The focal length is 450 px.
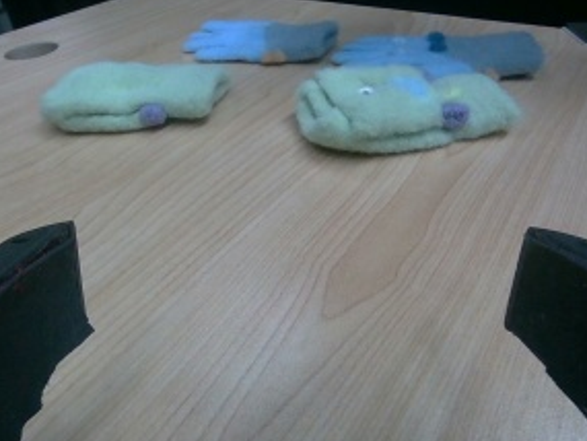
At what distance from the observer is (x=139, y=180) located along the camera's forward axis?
0.754 feet

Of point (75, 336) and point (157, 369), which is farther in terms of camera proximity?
point (157, 369)

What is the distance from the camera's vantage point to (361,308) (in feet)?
0.540

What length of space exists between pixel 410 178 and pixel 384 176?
1.3 centimetres

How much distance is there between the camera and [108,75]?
0.278 m

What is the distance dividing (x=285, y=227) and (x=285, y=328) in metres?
0.055

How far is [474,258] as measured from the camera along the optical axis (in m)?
0.185

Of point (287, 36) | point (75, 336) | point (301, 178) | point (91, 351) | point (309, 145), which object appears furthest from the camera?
point (287, 36)

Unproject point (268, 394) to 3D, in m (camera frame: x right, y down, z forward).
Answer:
(-0.008, 0.054, 0.137)

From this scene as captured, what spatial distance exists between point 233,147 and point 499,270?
14.9 cm

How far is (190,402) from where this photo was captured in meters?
0.134

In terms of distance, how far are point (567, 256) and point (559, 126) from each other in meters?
0.224

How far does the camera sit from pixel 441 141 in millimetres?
252

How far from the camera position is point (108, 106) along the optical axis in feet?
0.859

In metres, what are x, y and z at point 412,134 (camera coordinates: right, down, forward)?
(0.063, -0.046, 0.246)

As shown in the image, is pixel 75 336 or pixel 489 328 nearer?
pixel 75 336

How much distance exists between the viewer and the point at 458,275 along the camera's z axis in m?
0.178

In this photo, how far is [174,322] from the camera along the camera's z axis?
0.520 ft

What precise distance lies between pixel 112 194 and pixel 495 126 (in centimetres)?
21.0

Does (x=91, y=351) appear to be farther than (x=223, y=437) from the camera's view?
Yes

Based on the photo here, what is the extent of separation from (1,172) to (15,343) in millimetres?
219

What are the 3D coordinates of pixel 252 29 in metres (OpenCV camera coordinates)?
(-0.036, -0.163, 0.383)

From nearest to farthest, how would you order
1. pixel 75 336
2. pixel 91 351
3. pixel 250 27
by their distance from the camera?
pixel 75 336 → pixel 91 351 → pixel 250 27
